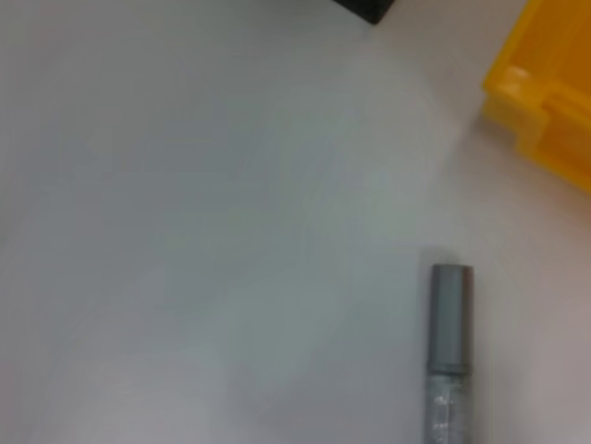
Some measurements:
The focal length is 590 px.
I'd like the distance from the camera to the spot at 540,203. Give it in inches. About 7.5 in.
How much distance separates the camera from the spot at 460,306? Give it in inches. Roughly 7.1 in.
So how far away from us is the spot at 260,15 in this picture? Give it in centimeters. 21.3 cm.
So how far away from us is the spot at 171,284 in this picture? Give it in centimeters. I'd estimate 20.6 cm.
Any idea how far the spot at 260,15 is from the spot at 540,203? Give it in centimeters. They're about 11.5 cm apart.
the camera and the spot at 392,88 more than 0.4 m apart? no
